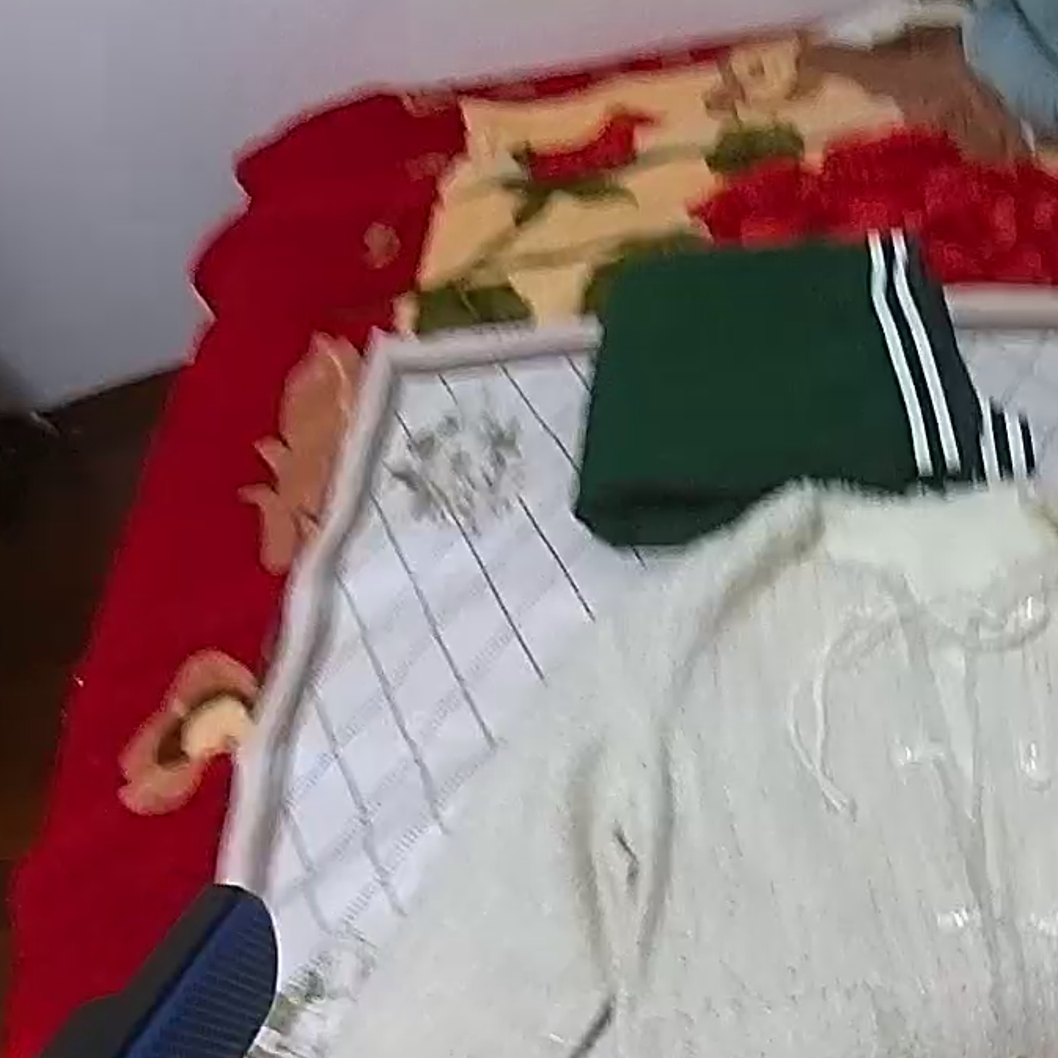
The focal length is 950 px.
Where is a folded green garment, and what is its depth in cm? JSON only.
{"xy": [739, 409], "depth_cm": 68.5}
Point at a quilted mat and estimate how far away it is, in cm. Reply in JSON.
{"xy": [440, 613], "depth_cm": 73.3}
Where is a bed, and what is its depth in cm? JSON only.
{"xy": [126, 676], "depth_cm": 73.4}
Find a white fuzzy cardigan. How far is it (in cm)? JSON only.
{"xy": [912, 833], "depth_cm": 58.1}
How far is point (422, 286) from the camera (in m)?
0.975
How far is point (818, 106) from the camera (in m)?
1.053
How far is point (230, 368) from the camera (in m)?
0.934
